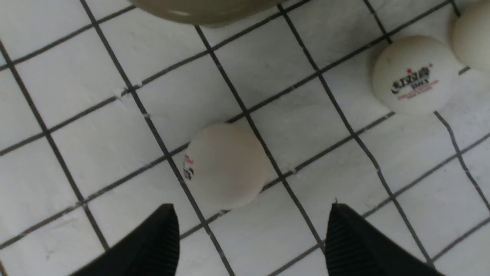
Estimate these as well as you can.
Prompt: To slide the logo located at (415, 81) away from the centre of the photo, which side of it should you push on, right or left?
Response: left

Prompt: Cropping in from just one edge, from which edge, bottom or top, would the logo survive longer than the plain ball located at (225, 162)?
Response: bottom

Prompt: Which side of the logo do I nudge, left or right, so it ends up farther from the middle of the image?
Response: left

